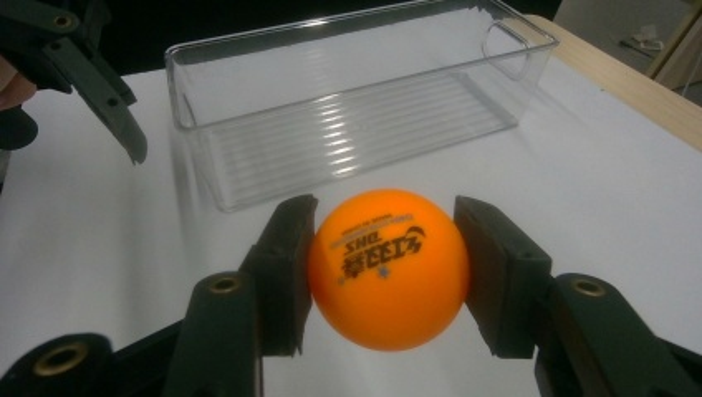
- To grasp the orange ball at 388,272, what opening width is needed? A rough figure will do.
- Approximately 3cm.
